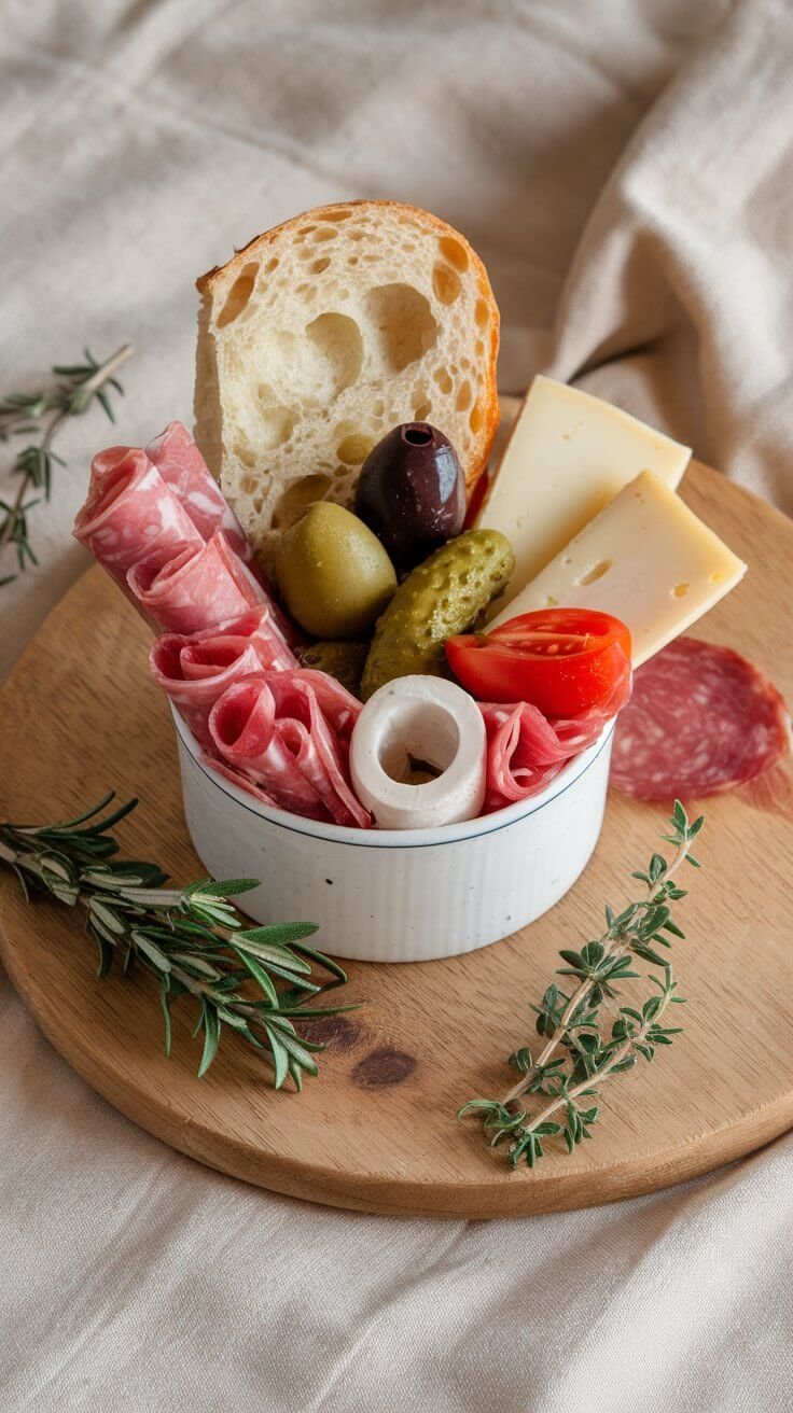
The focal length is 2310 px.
(1) What distance separates the cherry tomato half at (546, 660) from the camera (centimeters)?
Solution: 48.1 cm
(2) What distance separates the slice of ciabatta bread at (339, 357) from the camera (centimeters)?
Solution: 55.7 cm
(3) What distance separates the thyme sprig at (585, 1023) from the camera (centimeters)?
Solution: 48.1 cm
(4) What distance separates the point at (386, 282) from the camera (centimeters)?
Solution: 54.0 cm
(5) What distance separates the white ceramic ramekin at (399, 865) from the camera (centimeters)?
Solution: 48.7 cm
(6) What distance separates the pale yellow cheese slice at (639, 567) from the camera (centimeters)?
Solution: 53.0 cm
(7) Where along the depth axis is the point at (56, 1122), counting from the camera (centimeters)?
Solution: 50.4 cm
